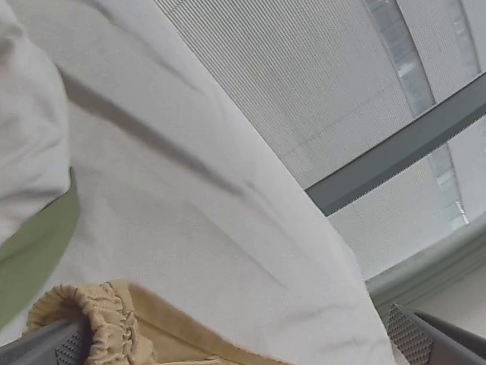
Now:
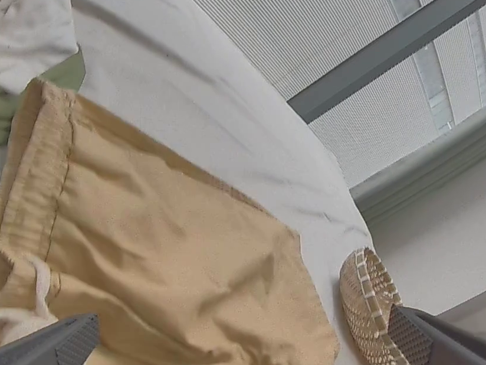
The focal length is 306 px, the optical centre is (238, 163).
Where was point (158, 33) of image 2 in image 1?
[181, 133]
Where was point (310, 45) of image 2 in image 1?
[333, 135]
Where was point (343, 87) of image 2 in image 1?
[365, 180]
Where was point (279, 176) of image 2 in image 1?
[309, 305]
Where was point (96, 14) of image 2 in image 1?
[105, 113]
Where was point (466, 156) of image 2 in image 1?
[485, 248]
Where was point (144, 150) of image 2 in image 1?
[160, 346]
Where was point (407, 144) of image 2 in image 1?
[425, 237]
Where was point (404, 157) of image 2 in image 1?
[422, 251]
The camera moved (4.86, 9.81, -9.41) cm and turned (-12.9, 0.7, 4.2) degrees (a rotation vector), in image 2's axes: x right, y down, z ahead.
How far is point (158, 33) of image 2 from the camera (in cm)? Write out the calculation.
Same point in image 1: (181, 133)
Lens distortion: too large to triangulate
Estimated depth ≈ 52.3 cm
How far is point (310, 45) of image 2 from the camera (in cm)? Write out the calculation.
Same point in image 1: (333, 135)
Lens distortion: too large to triangulate
Estimated depth ≈ 134.1 cm
